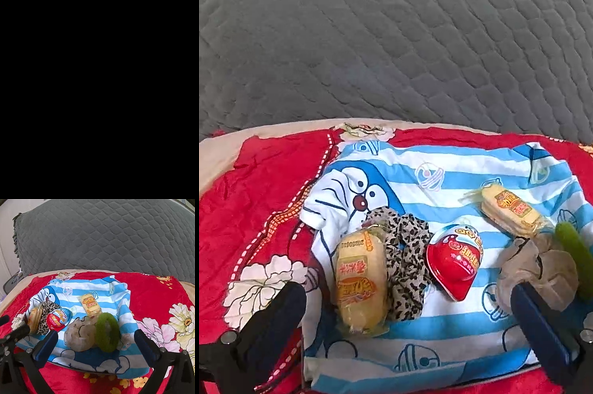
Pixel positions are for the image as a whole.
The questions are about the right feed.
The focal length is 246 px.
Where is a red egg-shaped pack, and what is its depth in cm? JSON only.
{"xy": [456, 260], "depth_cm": 19.3}
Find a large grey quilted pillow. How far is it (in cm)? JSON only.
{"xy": [414, 40], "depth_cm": 38.9}
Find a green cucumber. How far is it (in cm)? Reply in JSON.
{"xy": [577, 258], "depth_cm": 19.2}
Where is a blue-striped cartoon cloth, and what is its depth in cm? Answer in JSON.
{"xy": [453, 187], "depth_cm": 29.4}
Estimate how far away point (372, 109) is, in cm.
46.7
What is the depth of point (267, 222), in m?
0.240
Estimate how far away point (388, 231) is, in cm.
22.1
